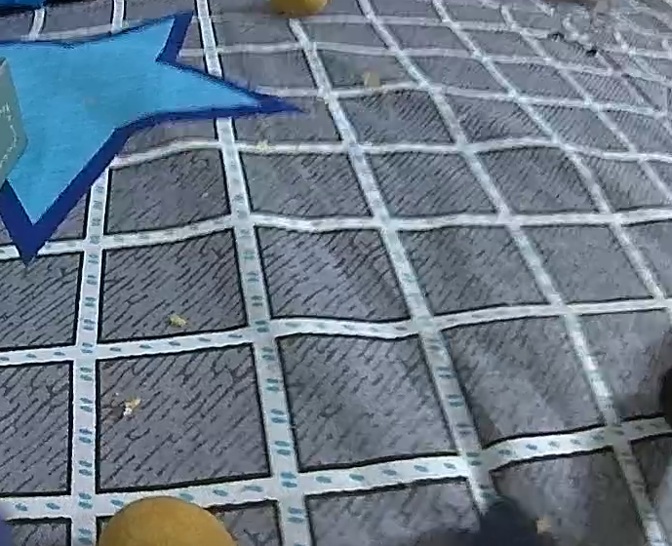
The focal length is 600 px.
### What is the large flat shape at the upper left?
It is a light blue star shape with a dark blue border.

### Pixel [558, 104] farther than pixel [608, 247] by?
0.064 m

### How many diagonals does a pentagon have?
A pentagon has five diagonals.

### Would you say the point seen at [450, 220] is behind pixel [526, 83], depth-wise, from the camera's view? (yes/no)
No

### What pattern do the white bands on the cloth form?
Grid

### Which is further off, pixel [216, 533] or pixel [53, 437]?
Pixel [53, 437]

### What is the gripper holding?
No object can be seen held by the gripper.

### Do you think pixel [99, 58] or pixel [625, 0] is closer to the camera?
Pixel [99, 58]

